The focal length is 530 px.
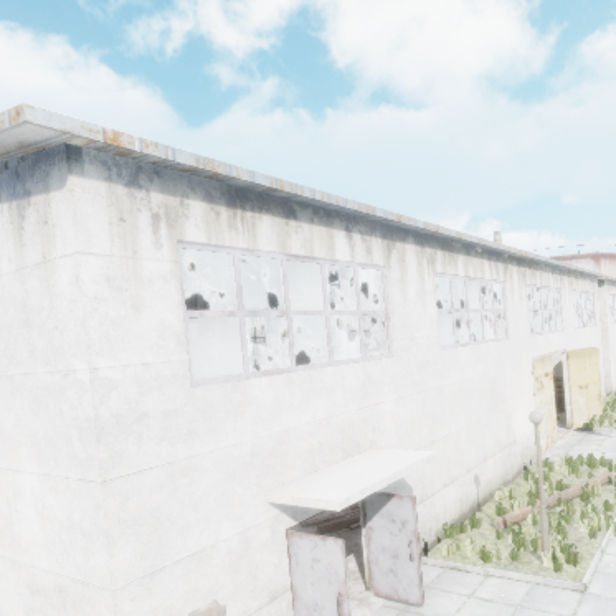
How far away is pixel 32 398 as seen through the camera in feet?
24.9

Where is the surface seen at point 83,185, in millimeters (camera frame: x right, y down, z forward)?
(-2636, -1428, 6957)

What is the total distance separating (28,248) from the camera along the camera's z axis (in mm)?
7505

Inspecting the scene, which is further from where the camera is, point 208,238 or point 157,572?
point 208,238

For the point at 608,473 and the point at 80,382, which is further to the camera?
the point at 608,473

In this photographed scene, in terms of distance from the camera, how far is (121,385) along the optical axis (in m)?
6.95

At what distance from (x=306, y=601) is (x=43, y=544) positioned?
4023 millimetres

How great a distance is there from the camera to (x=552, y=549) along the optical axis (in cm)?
1123

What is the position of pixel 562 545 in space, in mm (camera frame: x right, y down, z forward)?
(6061, 5680, 11470)

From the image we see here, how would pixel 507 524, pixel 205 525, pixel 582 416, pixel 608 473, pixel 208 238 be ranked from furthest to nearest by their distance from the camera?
pixel 582 416 → pixel 608 473 → pixel 507 524 → pixel 208 238 → pixel 205 525

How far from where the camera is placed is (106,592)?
259 inches

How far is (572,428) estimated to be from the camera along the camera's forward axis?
2379 centimetres

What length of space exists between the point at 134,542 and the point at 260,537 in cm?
220

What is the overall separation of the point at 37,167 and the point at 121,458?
376 centimetres

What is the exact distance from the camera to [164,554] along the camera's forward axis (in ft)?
23.2

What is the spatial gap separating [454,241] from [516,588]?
930cm

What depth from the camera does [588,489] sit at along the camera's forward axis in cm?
1485

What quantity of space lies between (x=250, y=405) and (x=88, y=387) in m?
2.55

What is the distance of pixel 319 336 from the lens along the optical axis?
3560 centimetres

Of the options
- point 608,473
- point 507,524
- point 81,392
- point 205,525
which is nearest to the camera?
point 81,392

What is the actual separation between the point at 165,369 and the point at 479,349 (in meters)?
11.1

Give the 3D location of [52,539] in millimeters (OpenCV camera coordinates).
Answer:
(-3386, 3130, 7387)

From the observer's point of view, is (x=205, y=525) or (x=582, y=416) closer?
(x=205, y=525)
